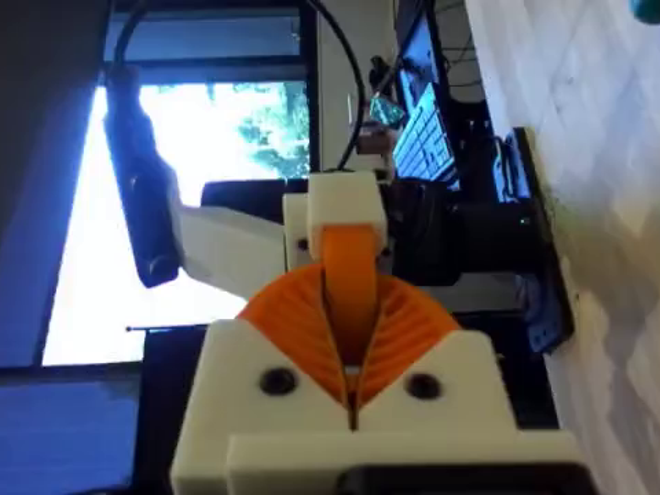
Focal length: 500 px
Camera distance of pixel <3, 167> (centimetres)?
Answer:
234.6 cm
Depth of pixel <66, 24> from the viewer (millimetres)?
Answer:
2541 mm
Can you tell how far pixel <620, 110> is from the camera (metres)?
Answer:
0.306 m
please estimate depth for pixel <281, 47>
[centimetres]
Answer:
277.3 cm
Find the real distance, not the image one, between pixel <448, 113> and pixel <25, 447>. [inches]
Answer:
82.2 in
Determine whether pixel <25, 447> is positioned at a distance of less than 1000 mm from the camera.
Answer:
nope
